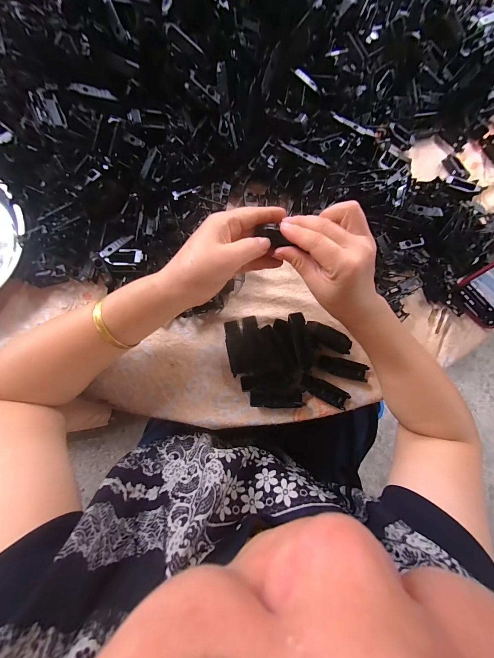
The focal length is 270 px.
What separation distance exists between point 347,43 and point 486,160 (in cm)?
27.1

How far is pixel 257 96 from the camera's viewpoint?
0.335 m

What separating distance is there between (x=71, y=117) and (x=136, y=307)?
23.7 cm

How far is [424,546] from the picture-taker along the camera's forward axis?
0.717 feet

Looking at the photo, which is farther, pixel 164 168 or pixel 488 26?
pixel 488 26

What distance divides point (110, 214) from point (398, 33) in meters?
0.445

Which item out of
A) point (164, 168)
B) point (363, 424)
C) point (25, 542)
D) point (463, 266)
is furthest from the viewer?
point (363, 424)

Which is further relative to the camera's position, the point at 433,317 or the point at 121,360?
the point at 433,317

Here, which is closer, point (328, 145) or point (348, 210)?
point (348, 210)

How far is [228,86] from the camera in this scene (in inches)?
12.61

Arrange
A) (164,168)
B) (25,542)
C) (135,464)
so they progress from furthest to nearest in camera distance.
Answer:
(164,168), (135,464), (25,542)

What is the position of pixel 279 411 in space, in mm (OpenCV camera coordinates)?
(40, 103, 331)

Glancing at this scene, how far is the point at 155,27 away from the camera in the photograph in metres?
0.303

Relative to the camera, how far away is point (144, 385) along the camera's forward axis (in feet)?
1.058

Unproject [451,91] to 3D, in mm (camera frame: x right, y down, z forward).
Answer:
(299, -346, 393)

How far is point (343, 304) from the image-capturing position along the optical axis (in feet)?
0.862

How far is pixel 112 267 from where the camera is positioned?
32.5cm

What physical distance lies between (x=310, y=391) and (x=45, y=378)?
0.278 metres

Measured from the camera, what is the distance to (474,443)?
29.6cm

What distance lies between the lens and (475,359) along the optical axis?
112.7 centimetres

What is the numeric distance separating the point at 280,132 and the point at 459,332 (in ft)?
1.185

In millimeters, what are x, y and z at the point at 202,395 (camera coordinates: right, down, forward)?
(-54, 81, 327)

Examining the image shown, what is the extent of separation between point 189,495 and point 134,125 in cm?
39.8
